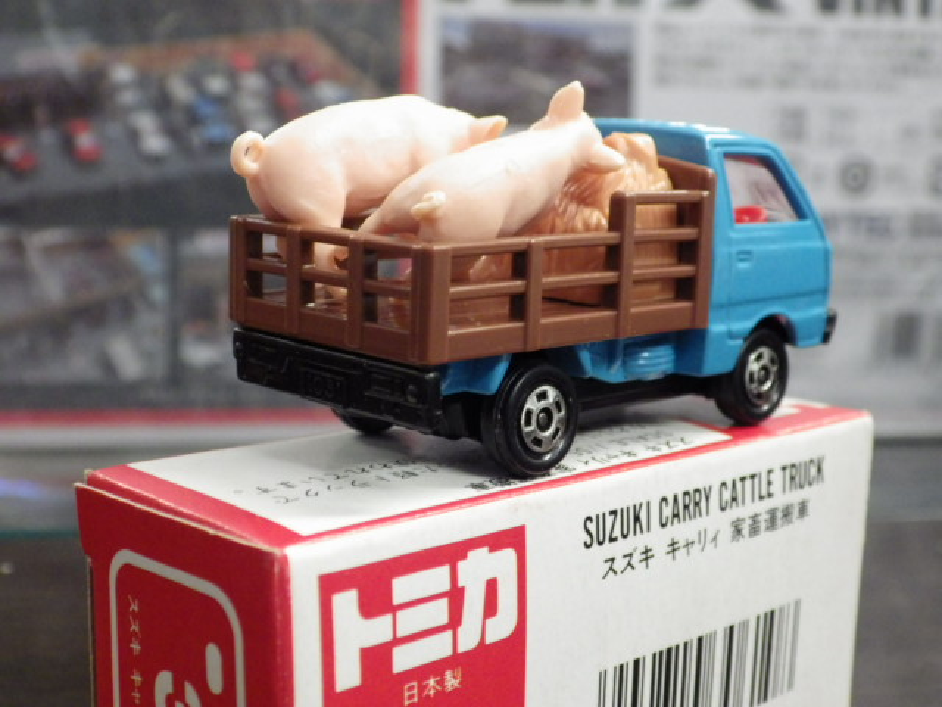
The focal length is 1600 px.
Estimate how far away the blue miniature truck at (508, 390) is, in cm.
15.5
